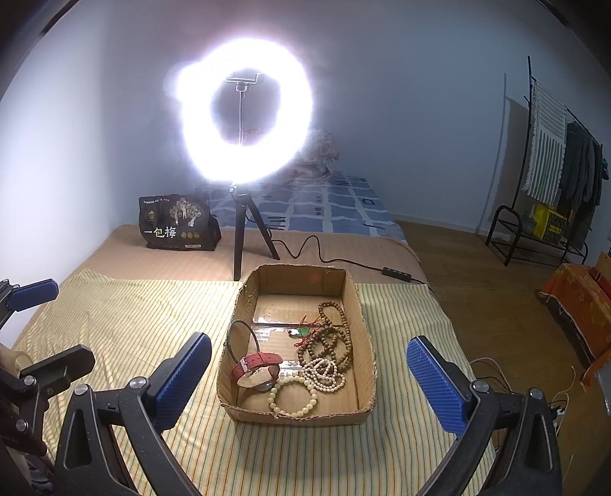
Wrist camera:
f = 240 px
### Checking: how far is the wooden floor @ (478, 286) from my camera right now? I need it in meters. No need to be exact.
1.02 m

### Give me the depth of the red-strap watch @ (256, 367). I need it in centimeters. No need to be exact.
23 cm

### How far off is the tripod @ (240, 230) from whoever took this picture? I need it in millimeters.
468 mm

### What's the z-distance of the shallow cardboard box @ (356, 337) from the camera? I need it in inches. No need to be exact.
12 in

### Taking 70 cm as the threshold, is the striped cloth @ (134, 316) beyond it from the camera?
no

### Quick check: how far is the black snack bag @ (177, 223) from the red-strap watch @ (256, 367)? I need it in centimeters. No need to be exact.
44 cm

